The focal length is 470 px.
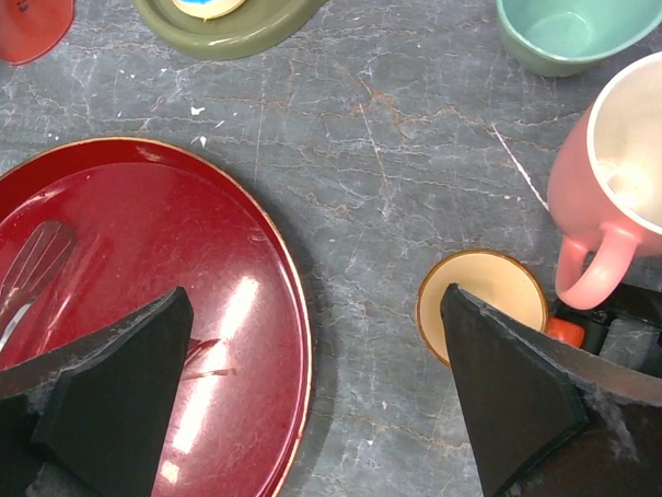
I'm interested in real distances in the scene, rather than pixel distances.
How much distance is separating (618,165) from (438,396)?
0.575 ft

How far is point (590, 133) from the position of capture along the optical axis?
7.83 inches

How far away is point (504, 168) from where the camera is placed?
0.304 m

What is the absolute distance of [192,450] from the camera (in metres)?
0.304

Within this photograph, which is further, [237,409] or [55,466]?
[237,409]

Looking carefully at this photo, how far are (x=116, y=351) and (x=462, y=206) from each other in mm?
251

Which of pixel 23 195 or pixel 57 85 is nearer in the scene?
pixel 23 195

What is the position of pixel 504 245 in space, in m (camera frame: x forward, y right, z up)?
(0.296, 0.108, 0.002)

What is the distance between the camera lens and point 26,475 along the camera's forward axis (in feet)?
0.214

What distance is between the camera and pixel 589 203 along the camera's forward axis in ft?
0.705

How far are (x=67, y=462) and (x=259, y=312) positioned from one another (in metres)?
0.236

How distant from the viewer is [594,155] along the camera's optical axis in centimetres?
20.0

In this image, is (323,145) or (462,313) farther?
(323,145)

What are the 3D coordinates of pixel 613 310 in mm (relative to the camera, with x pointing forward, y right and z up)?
(252, 149, -33)

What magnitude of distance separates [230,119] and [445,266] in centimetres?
19.3

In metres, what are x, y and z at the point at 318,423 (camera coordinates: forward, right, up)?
(0.297, -0.008, -0.110)

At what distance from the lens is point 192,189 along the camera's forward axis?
1.094 feet

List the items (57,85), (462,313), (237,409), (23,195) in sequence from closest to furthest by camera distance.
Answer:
1. (462,313)
2. (237,409)
3. (23,195)
4. (57,85)

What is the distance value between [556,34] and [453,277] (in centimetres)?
18.6

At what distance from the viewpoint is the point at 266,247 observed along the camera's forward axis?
31.6 cm

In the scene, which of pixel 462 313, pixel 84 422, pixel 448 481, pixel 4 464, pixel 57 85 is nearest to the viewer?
pixel 4 464

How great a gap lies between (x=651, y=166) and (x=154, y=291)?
12.53 inches

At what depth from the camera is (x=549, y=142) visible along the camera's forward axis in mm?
302
